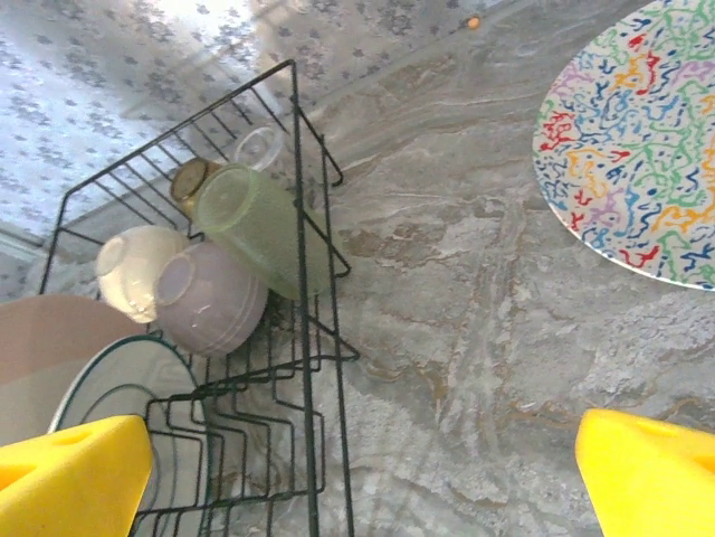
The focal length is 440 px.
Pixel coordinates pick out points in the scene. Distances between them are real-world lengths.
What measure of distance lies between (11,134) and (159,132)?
7.87 inches

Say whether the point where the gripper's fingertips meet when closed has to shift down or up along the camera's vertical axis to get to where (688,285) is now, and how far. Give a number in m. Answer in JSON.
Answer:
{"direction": "up", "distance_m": 0.025}

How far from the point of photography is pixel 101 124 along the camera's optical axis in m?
0.585

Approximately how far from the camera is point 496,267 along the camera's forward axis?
0.342m

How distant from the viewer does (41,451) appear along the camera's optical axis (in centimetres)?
7.3

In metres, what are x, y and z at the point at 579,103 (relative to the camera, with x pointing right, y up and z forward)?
(0.179, 0.135, 0.353)

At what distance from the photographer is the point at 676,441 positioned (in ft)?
0.243

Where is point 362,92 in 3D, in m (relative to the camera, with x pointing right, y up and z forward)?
(0.004, 0.204, 0.504)

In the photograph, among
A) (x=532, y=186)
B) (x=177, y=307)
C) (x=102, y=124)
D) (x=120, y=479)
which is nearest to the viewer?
(x=120, y=479)

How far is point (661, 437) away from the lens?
7.6 cm

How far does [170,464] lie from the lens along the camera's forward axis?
357 mm

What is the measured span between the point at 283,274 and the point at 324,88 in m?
0.306

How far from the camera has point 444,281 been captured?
0.360 m

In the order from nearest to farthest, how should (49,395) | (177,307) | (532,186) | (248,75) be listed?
1. (49,395)
2. (532,186)
3. (177,307)
4. (248,75)

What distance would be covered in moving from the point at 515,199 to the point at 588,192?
0.054 metres

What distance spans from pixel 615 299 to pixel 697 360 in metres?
0.057

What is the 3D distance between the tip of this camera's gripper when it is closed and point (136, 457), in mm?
47

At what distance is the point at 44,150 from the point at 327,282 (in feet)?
1.688

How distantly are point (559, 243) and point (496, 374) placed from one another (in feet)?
0.355

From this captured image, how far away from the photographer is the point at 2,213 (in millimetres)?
745

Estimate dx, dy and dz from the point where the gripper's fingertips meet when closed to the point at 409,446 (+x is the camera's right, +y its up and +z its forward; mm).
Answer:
(36, -96, 228)

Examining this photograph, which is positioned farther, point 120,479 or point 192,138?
point 192,138

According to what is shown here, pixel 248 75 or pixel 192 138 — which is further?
pixel 192 138

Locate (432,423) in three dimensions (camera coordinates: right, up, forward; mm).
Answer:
(54, -113, 320)

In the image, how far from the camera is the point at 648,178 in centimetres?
30.6

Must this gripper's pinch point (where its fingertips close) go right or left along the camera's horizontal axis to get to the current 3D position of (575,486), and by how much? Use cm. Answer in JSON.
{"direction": "right", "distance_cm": 13.1}

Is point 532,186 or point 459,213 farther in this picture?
point 459,213
